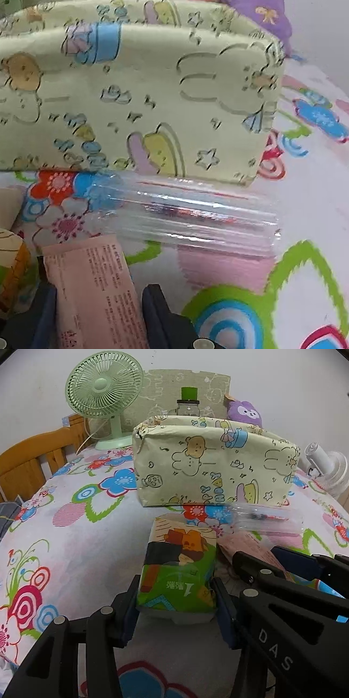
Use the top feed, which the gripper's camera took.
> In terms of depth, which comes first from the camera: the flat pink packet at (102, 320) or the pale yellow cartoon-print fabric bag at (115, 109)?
The flat pink packet.
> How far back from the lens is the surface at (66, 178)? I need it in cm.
17.7 centimetres.
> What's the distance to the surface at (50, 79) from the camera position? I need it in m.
0.131 metres.
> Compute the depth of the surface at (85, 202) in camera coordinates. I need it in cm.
16.5 centimetres.
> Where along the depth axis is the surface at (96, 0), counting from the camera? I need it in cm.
22.8 centimetres.
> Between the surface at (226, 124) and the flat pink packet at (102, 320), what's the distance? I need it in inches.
4.6 inches.
